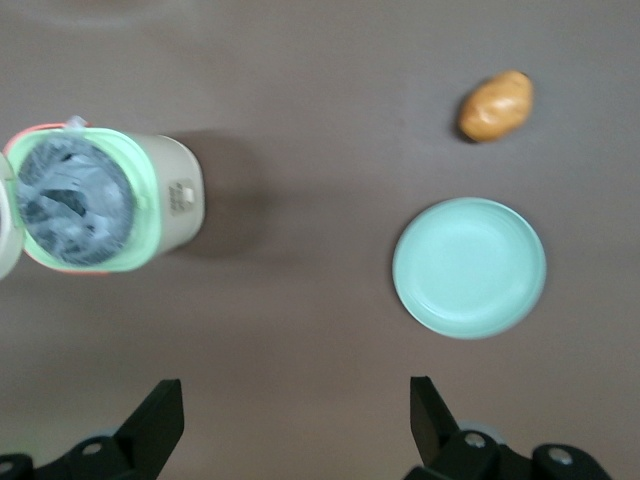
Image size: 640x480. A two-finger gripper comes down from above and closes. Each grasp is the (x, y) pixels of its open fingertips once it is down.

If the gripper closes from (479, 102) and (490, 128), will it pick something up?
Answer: No

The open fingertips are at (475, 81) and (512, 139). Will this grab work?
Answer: Yes

